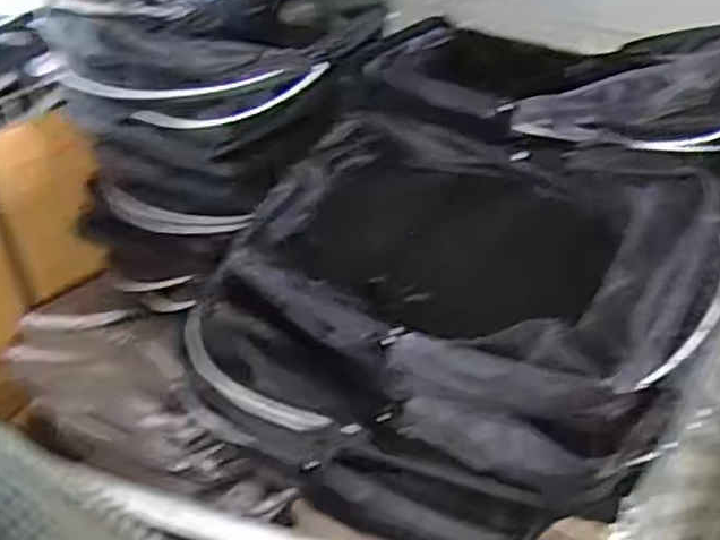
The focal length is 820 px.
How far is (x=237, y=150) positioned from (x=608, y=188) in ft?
1.86

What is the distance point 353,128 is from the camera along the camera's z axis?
1.22 m

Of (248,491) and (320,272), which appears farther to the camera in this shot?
(248,491)

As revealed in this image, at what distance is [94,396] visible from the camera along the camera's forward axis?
1430 mm

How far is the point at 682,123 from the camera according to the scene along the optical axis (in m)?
1.08

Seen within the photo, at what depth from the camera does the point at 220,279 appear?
116.1 centimetres

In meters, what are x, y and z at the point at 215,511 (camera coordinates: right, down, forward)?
(-0.209, 0.354, 1.267)

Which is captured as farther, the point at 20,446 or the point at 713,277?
the point at 20,446

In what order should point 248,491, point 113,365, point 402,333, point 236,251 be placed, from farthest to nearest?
1. point 113,365
2. point 248,491
3. point 236,251
4. point 402,333

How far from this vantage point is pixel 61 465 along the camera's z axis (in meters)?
1.39

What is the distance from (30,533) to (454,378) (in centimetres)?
88.6

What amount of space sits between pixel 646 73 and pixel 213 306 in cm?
66.1

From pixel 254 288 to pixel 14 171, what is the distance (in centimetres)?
58.6

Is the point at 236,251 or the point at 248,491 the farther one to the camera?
the point at 248,491

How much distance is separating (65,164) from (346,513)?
29.78 inches

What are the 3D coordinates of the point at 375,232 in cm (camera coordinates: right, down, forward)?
(2.1, -4.8, 105.2)

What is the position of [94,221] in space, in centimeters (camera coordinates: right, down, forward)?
(-44.8, -8.5, 145.4)

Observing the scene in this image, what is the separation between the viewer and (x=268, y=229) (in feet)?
3.58

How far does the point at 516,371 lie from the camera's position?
2.922ft

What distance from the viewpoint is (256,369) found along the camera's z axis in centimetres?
104.6

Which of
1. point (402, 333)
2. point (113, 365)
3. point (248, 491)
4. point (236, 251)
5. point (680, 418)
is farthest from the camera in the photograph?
point (113, 365)

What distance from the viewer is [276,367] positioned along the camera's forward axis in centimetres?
104.4

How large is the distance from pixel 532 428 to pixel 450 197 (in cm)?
33.0
